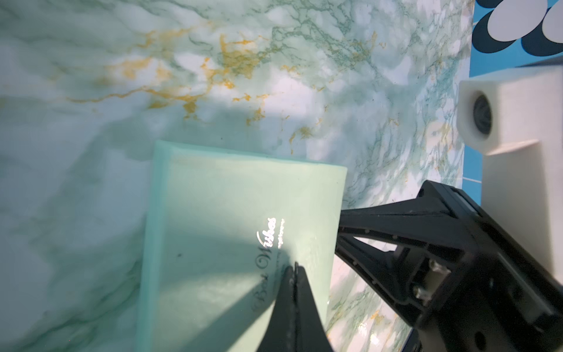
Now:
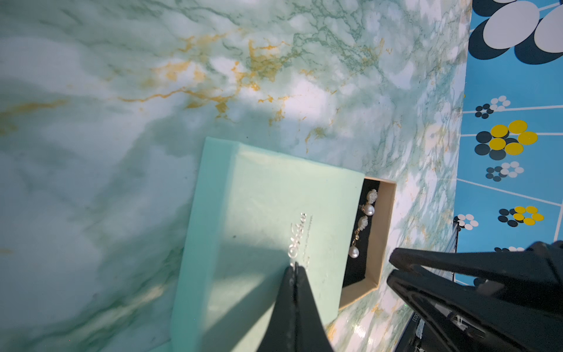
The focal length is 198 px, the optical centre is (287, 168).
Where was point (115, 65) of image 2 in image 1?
[61, 63]
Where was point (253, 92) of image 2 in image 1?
[226, 90]
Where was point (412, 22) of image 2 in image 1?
[408, 14]
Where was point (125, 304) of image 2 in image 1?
[83, 321]
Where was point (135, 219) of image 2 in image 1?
[91, 229]
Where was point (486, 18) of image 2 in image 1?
[490, 10]
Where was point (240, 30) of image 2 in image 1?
[210, 24]
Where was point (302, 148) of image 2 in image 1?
[286, 149]
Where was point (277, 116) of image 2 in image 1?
[256, 115]
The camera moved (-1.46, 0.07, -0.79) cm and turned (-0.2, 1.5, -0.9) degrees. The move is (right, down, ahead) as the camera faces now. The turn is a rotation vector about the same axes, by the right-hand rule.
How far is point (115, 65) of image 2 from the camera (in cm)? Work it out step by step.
In image 1: (61, 63)
Lens distortion: small, but non-square pixels can throw off triangulation
Estimated depth ~ 7.3 cm
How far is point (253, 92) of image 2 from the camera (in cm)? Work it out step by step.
In image 1: (226, 90)
Lens distortion: small
Without the rotation = (226, 90) rotated by (0.2, -1.5, 0.9) degrees = (221, 88)
Parallax in x = 221 - 253 = -32 px
Pixels from centre = 221 - 287 = -66 px
Depth = (focal length * move right - pixels from centre * move ahead) / parallax = (198 * (-1.46) - (-66) * (-0.79)) / (-32) = (-289.08 - 52.14) / (-32) = -341.22 / (-32) = 10.7 cm
